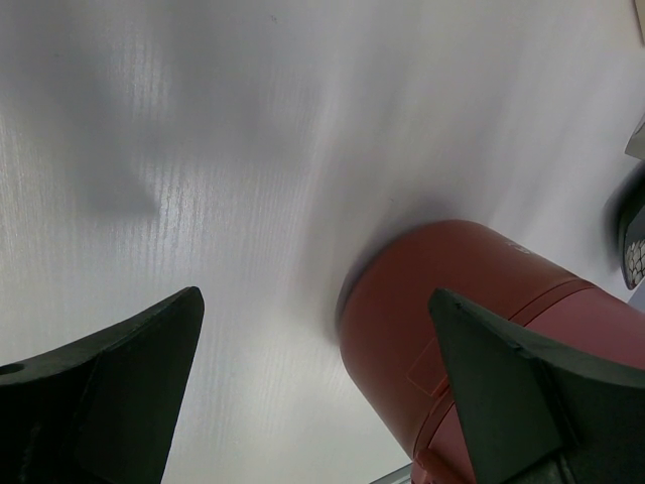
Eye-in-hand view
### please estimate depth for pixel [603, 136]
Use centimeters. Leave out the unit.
33

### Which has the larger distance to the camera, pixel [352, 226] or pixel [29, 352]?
pixel [352, 226]

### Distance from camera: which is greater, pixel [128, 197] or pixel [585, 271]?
pixel [585, 271]

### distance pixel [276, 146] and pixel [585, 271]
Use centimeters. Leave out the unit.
45

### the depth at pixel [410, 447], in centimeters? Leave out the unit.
19

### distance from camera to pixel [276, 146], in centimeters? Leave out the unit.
18

